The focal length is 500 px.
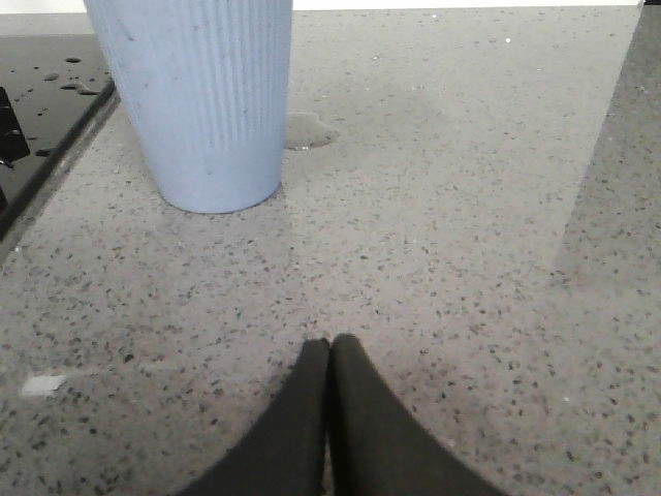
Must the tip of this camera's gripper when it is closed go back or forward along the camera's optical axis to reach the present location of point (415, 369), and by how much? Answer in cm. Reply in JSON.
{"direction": "forward", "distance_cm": 3.8}

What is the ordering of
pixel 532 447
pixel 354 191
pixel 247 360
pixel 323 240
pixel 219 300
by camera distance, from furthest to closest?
1. pixel 354 191
2. pixel 323 240
3. pixel 219 300
4. pixel 247 360
5. pixel 532 447

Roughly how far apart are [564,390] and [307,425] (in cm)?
10.2

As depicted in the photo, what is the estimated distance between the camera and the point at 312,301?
17.8 cm

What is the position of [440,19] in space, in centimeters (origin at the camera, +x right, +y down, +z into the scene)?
(10.1, -20.9, 48.7)

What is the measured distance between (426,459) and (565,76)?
361 mm

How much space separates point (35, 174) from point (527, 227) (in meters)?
0.224

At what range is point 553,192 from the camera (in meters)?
0.236

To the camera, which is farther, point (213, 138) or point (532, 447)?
point (213, 138)

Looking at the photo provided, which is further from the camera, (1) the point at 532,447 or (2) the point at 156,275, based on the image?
(2) the point at 156,275

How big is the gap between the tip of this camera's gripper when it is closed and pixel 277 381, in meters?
0.040

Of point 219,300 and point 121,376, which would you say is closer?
point 121,376

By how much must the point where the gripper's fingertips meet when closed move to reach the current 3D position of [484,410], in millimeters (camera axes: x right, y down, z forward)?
(42, 17, 27)

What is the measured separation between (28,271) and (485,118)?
0.817 ft

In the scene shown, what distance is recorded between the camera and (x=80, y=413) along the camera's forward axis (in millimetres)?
143

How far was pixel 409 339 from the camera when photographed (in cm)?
16.5

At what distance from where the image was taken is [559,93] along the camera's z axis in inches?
13.24

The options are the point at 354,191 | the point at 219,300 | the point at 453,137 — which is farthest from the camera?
the point at 453,137

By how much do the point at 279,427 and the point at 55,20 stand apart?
0.528 m

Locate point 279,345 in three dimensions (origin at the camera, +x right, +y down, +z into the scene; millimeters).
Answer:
(-18, 35, 162)

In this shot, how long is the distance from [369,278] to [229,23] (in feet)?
0.330

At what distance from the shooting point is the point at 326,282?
0.186 m

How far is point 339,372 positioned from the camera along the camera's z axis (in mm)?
95

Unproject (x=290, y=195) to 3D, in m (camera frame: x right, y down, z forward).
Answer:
(-0.020, -0.019, 0.234)

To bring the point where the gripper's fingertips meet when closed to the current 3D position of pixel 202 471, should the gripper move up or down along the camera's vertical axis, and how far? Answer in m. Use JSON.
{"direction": "down", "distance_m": 0.028}

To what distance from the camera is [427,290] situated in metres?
0.183

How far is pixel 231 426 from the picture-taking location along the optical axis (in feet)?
0.459
